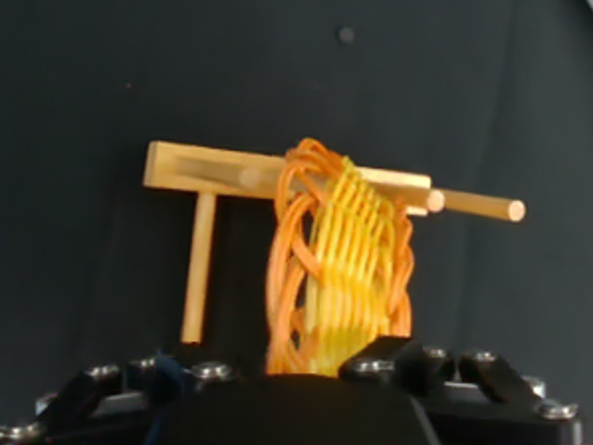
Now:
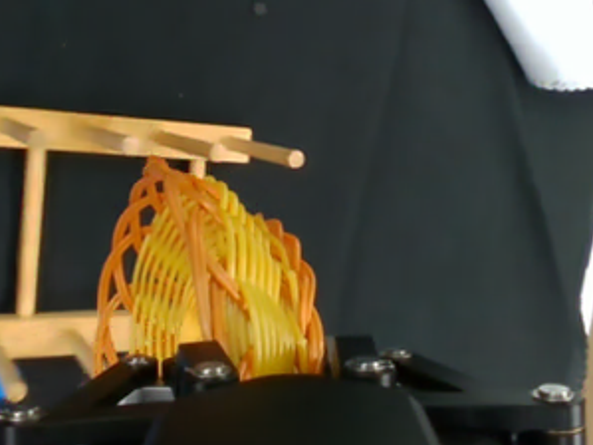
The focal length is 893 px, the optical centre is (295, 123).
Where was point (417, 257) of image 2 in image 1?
[534, 317]
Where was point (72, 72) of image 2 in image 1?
[136, 117]
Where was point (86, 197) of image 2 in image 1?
[156, 264]
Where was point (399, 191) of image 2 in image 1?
[511, 241]
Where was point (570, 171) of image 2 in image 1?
out of view
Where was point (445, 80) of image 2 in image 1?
[556, 110]
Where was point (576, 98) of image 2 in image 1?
out of view
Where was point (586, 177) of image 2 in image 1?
out of view
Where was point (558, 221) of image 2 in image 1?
out of view
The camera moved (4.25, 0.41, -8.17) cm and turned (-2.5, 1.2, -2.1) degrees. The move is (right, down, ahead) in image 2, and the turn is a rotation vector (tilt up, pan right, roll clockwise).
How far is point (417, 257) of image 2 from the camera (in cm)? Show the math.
Match in image 1: (534, 317)
Lens distortion: small
Corrected for the turn = (534, 317) rotated by (2.5, -1.2, 2.1) degrees = (506, 284)
Parallax in x = 506 - 417 = 89 px
Pixels from centre = 506 - 295 = 211 px
Depth = (focal length * move right - pixels from centre * move ahead) / parallax = (893 * 4.25 - 211 * (-8.17)) / 89 = (3795.25 - (-1723.87)) / 89 = 5519.12 / 89 = 62.0 cm
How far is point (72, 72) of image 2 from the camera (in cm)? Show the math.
Match in image 1: (136, 117)
Lens distortion: small
Corrected for the turn = (136, 117) rotated by (2.5, -1.2, 2.1) degrees = (117, 72)
Parallax in x = 117 - 72 = 45 px
Pixels from centre = 117 - 295 = -178 px
Depth = (focal length * move right - pixels from centre * move ahead) / parallax = (893 * 4.25 - (-178) * (-8.17)) / 45 = (3795.25 - 1454.26) / 45 = 2340.99 / 45 = 52.0 cm
